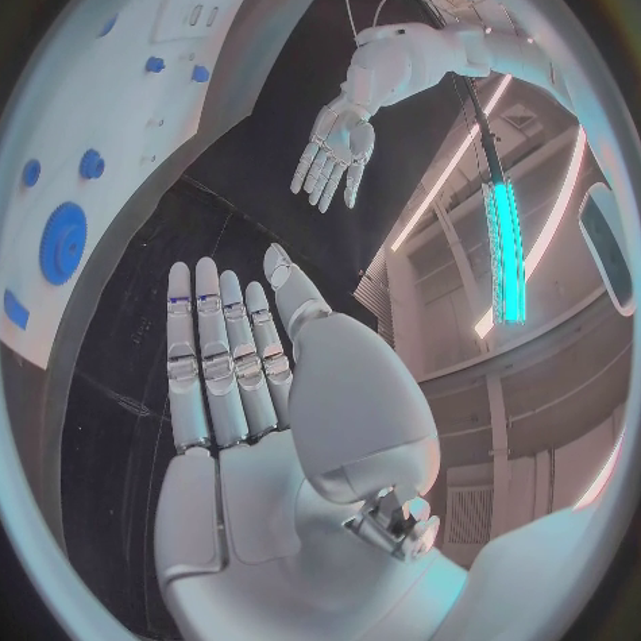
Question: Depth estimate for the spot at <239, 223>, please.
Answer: The camera is separated from the spot at <239, 223> by 81.1 cm.

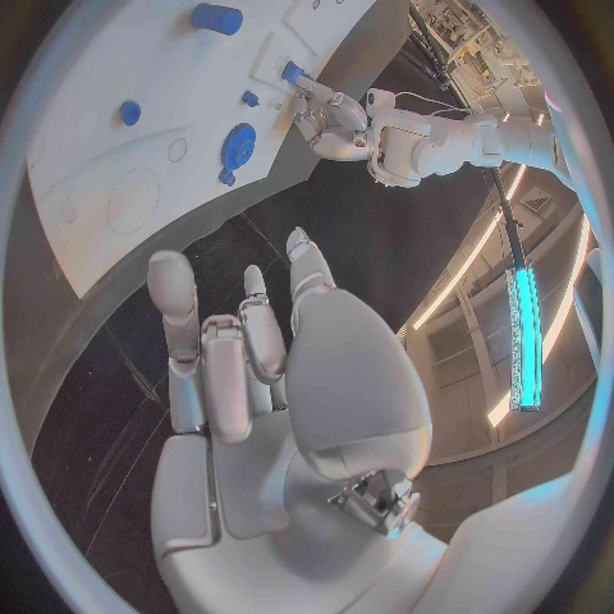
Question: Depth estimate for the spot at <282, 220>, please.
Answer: The camera is separated from the spot at <282, 220> by 102.0 cm.

